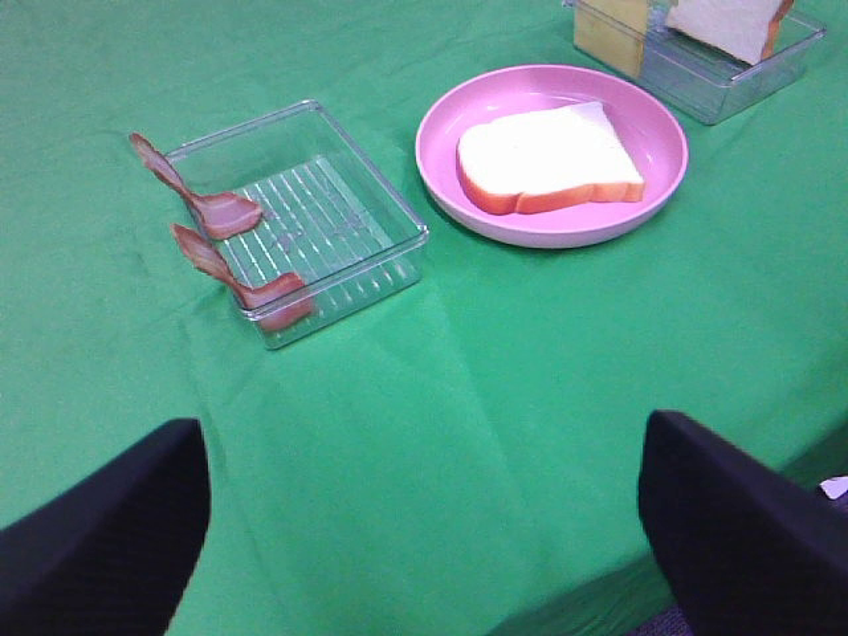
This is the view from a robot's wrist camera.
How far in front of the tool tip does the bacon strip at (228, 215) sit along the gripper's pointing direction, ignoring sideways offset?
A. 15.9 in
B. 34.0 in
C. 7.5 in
A. 15.9 in

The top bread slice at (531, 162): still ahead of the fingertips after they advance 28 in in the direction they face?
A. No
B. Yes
A. No

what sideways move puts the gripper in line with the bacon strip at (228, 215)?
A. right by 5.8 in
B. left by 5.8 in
B. left by 5.8 in

